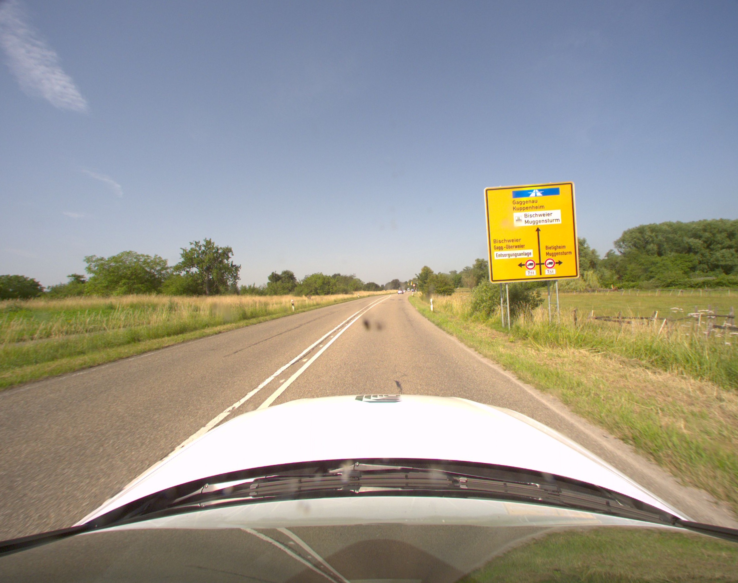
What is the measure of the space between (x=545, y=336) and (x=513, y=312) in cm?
471

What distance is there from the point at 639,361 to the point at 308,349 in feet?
25.5

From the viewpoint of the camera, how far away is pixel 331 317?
55.0 ft

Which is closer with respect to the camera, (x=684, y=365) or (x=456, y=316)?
(x=684, y=365)

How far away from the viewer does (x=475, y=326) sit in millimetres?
11970

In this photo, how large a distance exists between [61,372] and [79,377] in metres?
0.65

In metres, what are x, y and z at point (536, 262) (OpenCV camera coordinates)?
(5.77, -0.97, 9.83)

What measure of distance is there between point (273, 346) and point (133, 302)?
83.4 ft

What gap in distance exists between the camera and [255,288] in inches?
2038

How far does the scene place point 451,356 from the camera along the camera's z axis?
6.52 m

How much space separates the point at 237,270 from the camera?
43.1 metres

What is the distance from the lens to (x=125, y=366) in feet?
19.9

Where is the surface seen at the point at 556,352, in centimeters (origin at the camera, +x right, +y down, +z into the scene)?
(460, 155, 698)

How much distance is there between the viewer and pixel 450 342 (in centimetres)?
824

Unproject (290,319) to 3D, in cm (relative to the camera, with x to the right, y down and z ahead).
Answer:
(-478, 165, 1572)

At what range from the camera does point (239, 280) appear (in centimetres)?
4364

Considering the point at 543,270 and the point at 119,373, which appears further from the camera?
the point at 543,270

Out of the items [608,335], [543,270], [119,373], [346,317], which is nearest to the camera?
[119,373]

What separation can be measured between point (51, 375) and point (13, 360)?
257 centimetres

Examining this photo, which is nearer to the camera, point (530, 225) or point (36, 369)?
point (36, 369)

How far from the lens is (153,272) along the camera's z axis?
4315 centimetres

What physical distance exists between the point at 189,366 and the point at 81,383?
161 centimetres

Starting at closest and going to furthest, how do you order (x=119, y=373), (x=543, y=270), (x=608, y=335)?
(x=119, y=373), (x=608, y=335), (x=543, y=270)
